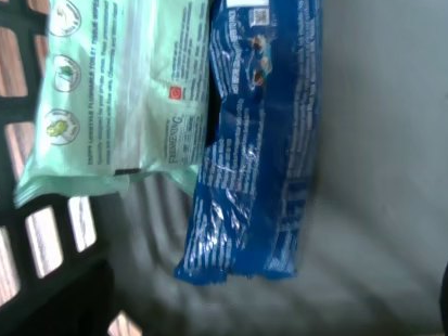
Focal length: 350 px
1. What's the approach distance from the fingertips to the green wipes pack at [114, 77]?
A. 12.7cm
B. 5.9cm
B. 5.9cm
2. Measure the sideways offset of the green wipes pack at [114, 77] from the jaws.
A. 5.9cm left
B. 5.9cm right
A. 5.9cm left
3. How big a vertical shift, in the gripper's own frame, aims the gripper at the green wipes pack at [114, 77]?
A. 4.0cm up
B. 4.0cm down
A. 4.0cm up
